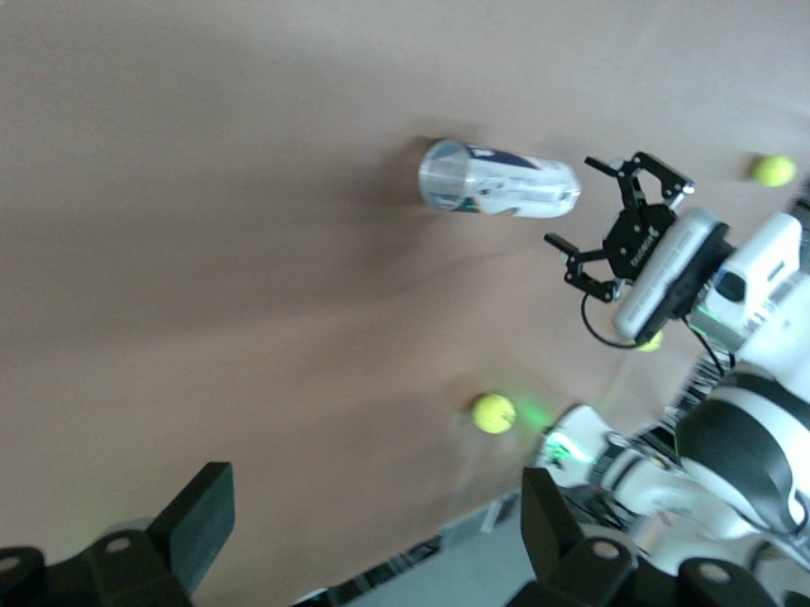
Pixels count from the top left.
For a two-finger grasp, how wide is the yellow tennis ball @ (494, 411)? 74 millimeters
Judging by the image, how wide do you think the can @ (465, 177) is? 69 millimeters
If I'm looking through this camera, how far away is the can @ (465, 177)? 512 millimeters
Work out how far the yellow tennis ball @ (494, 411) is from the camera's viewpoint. 829 millimeters
